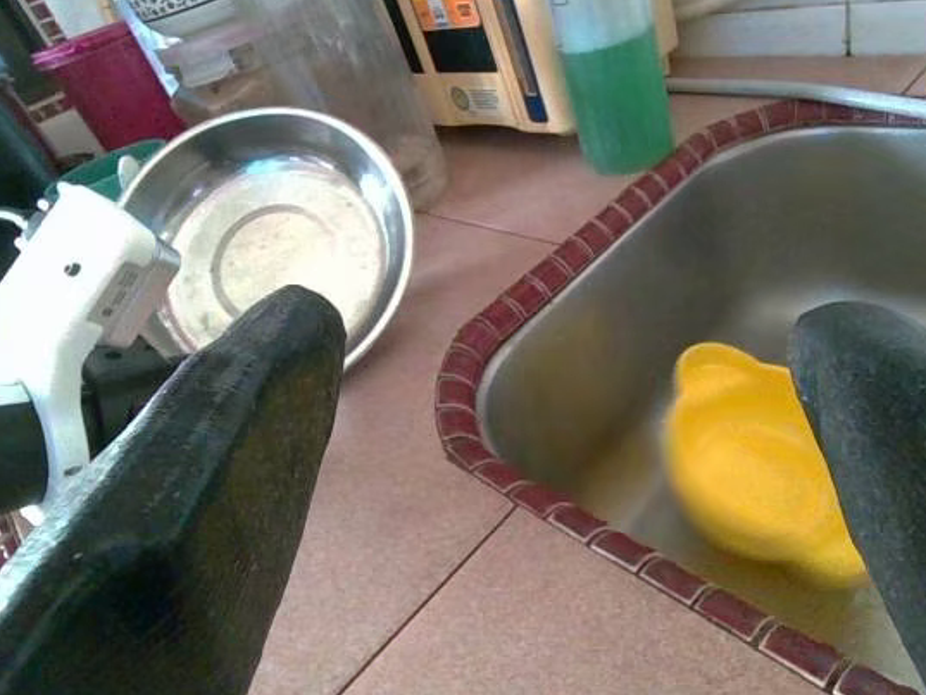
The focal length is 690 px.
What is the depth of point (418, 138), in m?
0.468
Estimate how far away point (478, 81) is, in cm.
48.4
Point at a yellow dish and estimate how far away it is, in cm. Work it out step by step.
Location: (756, 468)
Edges: (697, 346), (786, 568)
Apparent size = sqrt((786 - 697)^2 + (568 - 346)^2) = 239 px
Real size: about 12.8 cm
Depth = focal length * real size / apparent size = 690 * 12.8 / 239 = 37.0 cm
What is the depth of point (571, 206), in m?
0.423
